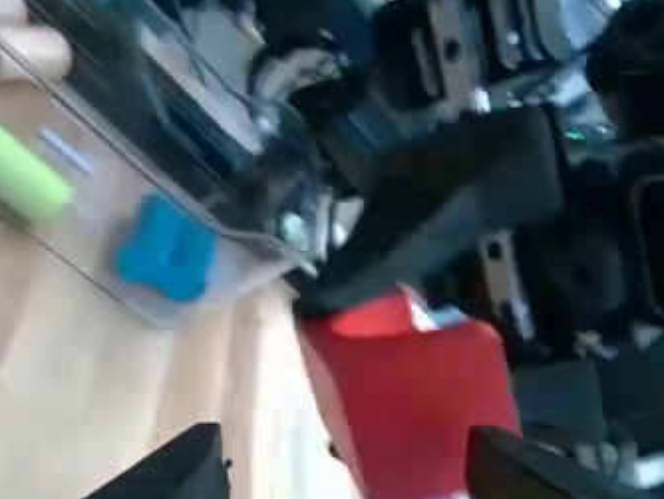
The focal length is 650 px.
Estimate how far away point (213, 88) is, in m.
0.579
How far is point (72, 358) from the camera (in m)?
0.328
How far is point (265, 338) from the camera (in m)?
0.487
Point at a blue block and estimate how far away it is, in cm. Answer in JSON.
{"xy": [167, 251], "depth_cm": 38.7}
